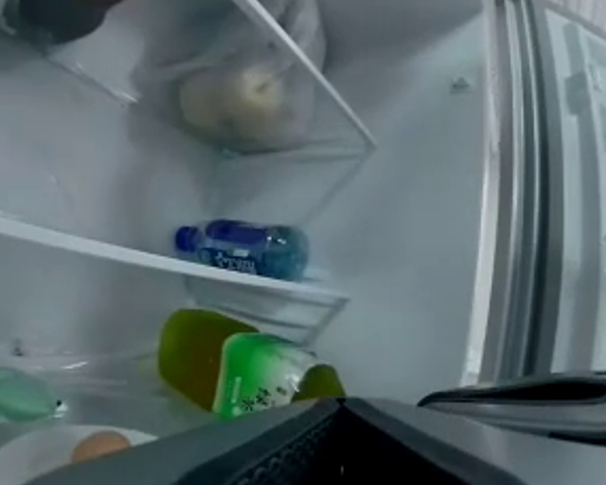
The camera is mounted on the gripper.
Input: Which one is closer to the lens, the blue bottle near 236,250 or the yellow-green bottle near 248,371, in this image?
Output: yellow-green bottle
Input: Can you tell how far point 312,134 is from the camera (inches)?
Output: 18.0
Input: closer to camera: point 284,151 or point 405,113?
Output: point 405,113
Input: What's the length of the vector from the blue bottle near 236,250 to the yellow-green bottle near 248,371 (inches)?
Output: 5.8
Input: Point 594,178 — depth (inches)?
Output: 10.2
